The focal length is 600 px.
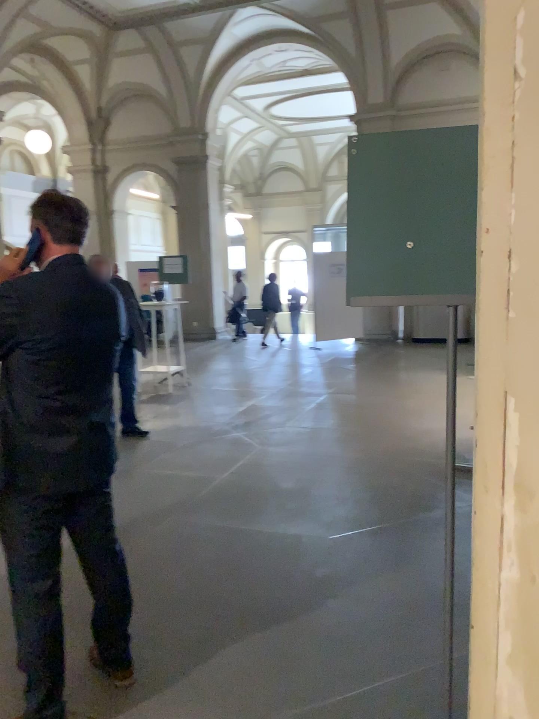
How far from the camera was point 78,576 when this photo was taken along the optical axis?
297 centimetres

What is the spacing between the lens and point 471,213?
4.43 ft

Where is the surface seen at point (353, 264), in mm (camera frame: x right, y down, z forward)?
(196, -220, 1413)

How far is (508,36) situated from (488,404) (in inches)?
15.5

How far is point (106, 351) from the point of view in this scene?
1939 millimetres

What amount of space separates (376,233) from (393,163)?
165 millimetres

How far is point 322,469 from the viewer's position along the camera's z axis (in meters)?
4.57

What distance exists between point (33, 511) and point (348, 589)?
1.60 metres

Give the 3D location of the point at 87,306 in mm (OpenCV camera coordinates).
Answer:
(-580, -162, 1889)

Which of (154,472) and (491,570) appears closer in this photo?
(491,570)

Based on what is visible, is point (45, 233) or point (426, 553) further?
point (426, 553)

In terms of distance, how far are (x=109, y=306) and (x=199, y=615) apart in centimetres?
151

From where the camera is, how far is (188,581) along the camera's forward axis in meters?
2.94

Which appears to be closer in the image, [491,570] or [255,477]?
[491,570]

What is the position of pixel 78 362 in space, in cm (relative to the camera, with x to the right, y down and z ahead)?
(-60, 2, 188)

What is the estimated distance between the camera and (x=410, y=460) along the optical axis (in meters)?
4.64

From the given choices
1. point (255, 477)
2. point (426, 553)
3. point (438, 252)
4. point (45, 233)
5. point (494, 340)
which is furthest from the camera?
point (255, 477)

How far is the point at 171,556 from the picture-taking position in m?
3.20

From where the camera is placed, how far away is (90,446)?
1953mm

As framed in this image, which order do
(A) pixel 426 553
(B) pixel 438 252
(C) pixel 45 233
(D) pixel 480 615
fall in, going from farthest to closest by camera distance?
(A) pixel 426 553 > (C) pixel 45 233 > (B) pixel 438 252 > (D) pixel 480 615

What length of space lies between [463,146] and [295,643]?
6.56ft

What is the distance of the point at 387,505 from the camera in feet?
12.5

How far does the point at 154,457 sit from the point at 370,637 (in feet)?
9.26
